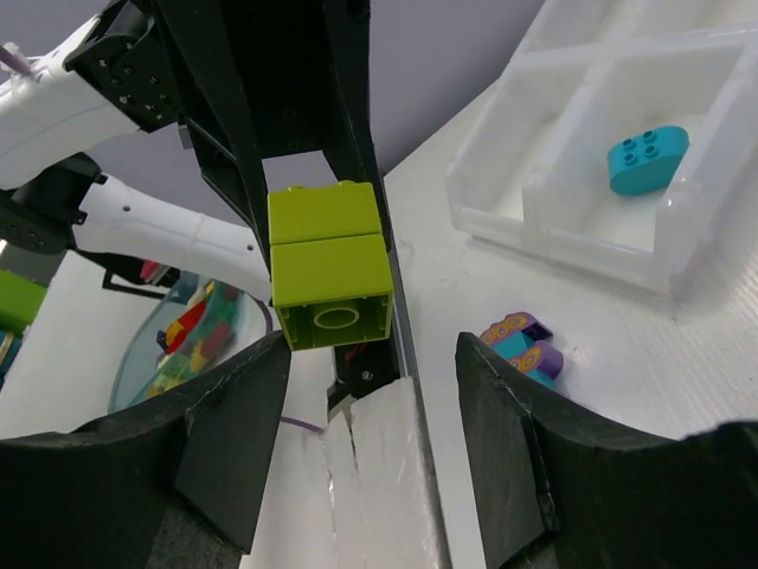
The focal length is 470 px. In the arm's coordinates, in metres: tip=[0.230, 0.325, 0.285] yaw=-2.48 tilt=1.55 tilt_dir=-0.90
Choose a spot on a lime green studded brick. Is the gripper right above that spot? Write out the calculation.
Lime green studded brick: at (329, 263)
Going straight down, the gripper lands at: (371, 339)
Gap right in the image ≈ 0.014 m (measured parallel to the ground, though from here the point appears left of the landing spot)
Gap up in the image ≈ 0.004 m
Image right, in the arm's axes = (cos(yaw), sin(yaw)) = (cos(-2.48), sin(-2.48)) = (-0.789, -0.614)
Image up, in the arm's axes = (-sin(yaw), cos(yaw)) = (0.614, -0.789)
Move = gap right * image right + gap up * image up = 0.014 * (-0.789, -0.614) + 0.004 * (0.614, -0.789) = (-0.009, -0.012) m
New position = tip + move = (0.230, 0.325) + (-0.009, -0.012) = (0.221, 0.313) m
Length of the move = sqrt((-0.009)^2 + (-0.012)^2) = 0.015 m
Lined up (within 0.02 m)? 0.015 < 0.02, so yes
